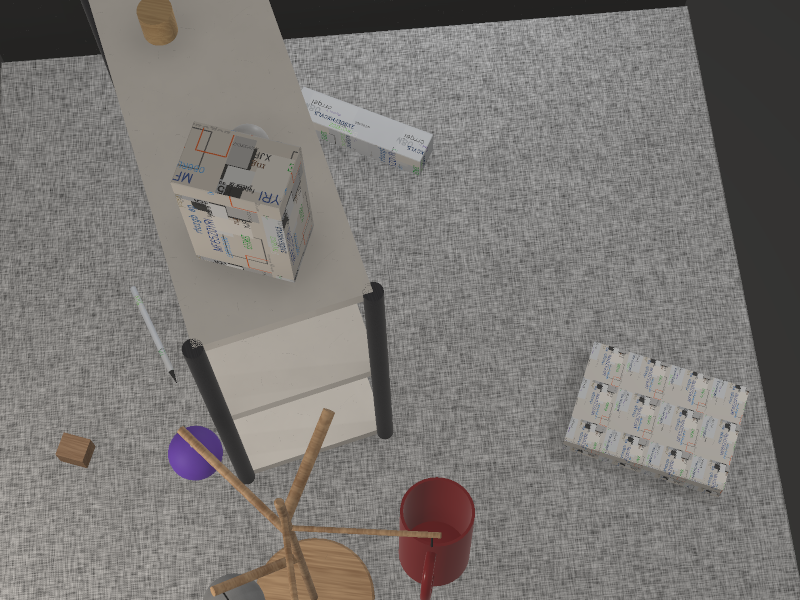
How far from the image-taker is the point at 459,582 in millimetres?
1676

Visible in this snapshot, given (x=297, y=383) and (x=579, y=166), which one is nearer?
(x=297, y=383)

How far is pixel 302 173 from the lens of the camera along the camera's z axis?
1.261 meters

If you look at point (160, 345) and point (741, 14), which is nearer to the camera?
point (160, 345)

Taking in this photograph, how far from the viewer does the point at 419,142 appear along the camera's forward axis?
73.19 inches

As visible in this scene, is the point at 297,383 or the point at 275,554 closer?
the point at 297,383

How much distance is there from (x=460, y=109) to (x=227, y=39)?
1.755ft

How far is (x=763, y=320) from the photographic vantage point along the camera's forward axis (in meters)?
2.498

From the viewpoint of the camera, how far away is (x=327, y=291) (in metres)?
1.345

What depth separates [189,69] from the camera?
1.442 m

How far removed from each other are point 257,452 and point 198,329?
423 mm

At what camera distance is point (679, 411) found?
171.9 cm

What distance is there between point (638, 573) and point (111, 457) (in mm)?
652

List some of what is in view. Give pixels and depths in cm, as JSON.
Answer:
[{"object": "box", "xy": [244, 200], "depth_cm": 120.8}, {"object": "ball", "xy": [190, 457], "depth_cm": 144.9}]

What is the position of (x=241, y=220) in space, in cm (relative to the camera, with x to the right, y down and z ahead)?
(-13.9, -7.0, 124.7)

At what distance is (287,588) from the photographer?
166.3cm

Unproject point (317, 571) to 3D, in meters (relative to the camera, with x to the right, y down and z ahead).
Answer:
(-0.097, 0.319, 1.670)

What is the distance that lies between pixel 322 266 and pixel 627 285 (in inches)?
23.27
